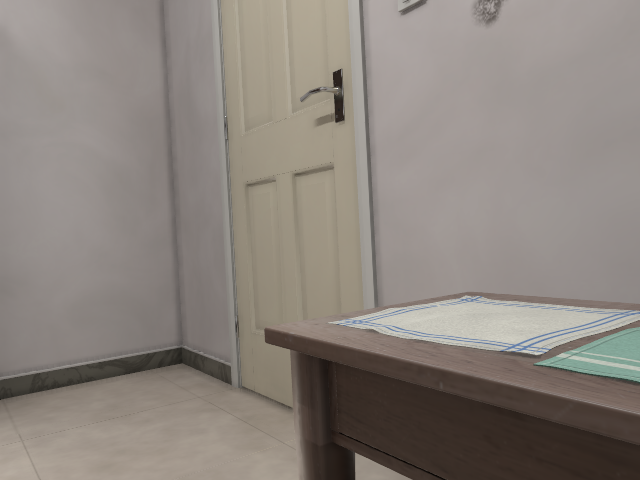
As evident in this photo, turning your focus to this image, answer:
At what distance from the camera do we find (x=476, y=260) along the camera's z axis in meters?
1.159

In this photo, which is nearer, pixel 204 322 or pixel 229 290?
pixel 229 290

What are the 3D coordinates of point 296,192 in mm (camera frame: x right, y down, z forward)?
(-79, -159, 1743)

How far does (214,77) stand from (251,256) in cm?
77.3

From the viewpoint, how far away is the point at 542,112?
1017 mm

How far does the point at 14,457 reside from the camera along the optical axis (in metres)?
1.527

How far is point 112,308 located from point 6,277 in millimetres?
450

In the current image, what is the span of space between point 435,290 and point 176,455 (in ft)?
2.865

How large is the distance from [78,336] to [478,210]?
1.904 m

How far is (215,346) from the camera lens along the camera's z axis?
2289mm

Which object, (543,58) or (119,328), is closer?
(543,58)

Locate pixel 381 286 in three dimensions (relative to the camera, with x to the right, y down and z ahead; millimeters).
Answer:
(167, 126, 1412)

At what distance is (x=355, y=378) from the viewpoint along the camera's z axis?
556mm

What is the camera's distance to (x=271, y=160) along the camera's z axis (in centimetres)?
183.8

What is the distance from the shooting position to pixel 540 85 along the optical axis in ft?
3.338

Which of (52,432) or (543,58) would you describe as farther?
(52,432)

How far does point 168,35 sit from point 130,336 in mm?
1463

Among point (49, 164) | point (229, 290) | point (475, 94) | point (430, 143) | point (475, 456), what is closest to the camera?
point (475, 456)

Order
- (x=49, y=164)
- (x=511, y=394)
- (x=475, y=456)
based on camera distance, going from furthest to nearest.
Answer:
(x=49, y=164)
(x=475, y=456)
(x=511, y=394)

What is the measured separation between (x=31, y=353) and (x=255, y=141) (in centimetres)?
132.5

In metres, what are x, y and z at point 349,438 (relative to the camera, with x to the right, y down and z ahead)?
(0.032, 0.219, 0.573)

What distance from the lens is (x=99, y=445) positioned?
158.4 cm

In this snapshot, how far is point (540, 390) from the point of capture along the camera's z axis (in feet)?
1.130
